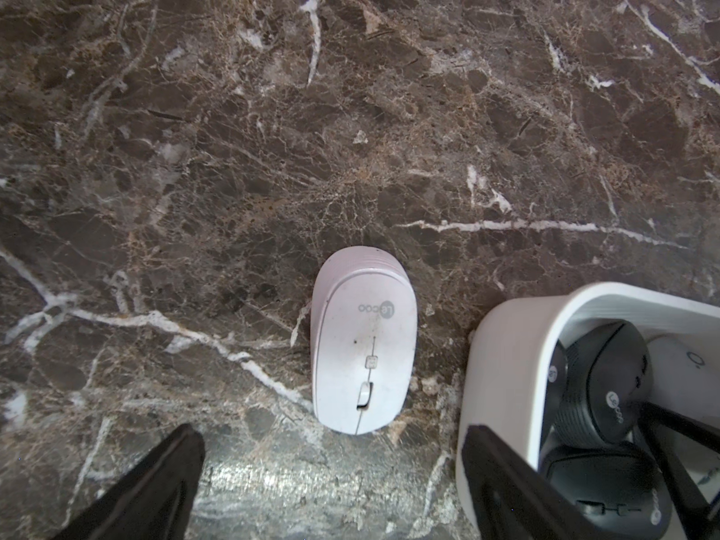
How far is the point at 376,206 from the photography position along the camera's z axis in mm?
194

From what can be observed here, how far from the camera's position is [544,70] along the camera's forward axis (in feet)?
0.80

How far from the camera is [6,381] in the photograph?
0.13m

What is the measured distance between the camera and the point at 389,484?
0.19m

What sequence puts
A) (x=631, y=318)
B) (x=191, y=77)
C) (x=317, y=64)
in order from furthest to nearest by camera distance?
(x=631, y=318) → (x=317, y=64) → (x=191, y=77)

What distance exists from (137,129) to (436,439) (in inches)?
9.61

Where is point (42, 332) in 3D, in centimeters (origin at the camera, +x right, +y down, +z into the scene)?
(-15.3, 2.8, 13.2)

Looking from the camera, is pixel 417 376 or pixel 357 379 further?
pixel 417 376

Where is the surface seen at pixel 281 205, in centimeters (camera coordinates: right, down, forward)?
(-4.7, -3.5, 17.4)

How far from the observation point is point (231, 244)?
6.43 inches

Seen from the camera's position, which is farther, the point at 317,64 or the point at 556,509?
the point at 317,64

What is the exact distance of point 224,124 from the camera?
0.17m

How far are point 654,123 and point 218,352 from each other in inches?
15.05

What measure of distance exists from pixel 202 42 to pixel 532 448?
0.26m

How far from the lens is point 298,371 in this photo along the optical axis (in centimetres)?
17.3

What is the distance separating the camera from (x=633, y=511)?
204 mm

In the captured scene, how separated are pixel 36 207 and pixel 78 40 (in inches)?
3.31
